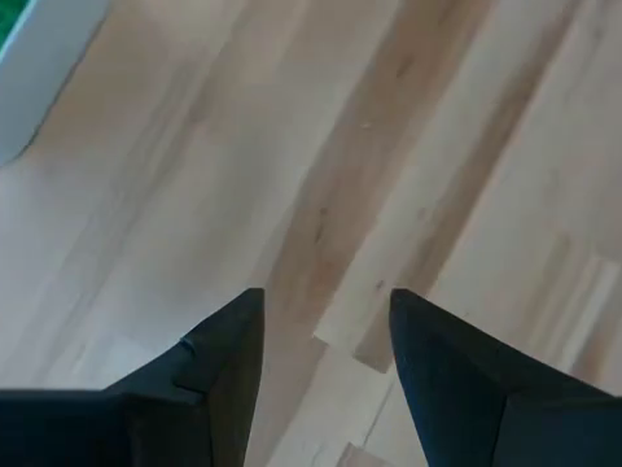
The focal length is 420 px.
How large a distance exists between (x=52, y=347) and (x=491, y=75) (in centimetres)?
27.5

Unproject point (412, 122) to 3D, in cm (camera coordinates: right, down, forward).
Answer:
(5.5, -6.0, 22.9)

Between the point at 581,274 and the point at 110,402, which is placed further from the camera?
the point at 581,274

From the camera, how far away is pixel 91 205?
8.47 inches

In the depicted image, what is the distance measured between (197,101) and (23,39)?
7.9 cm

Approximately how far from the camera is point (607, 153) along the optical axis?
0.773 feet

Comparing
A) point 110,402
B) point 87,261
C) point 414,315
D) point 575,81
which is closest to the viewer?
point 110,402

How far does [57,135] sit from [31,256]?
0.065 m

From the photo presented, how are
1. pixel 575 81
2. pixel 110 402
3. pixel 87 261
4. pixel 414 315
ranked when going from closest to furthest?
1. pixel 110 402
2. pixel 414 315
3. pixel 87 261
4. pixel 575 81

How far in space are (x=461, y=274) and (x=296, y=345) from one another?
96mm

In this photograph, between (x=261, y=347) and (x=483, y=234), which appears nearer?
(x=261, y=347)

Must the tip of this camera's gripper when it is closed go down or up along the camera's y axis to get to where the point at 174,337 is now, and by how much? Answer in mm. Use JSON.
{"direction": "down", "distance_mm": 34}

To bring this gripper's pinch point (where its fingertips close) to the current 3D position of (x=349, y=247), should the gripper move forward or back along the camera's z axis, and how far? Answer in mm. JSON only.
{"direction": "forward", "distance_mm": 114}

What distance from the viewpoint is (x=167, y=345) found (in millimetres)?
215

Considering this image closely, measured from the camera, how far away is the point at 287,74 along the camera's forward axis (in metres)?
0.225

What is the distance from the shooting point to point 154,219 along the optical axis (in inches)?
8.55

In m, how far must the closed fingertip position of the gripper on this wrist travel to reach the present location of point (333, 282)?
0.113

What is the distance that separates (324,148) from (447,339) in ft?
0.532

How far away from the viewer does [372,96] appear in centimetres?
22.8

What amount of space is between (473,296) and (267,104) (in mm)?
151

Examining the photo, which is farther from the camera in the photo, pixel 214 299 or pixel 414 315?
pixel 214 299

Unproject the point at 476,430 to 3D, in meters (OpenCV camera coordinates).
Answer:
(0.026, 0.031, 0.067)

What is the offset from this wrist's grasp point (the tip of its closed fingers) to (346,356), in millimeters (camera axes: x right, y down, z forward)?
(13, 45, 112)

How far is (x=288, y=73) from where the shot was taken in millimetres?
225

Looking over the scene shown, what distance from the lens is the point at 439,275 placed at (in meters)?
0.227

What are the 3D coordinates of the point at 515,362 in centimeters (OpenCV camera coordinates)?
(3.3, 2.1, 6.9)

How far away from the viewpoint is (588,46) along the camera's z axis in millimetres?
237
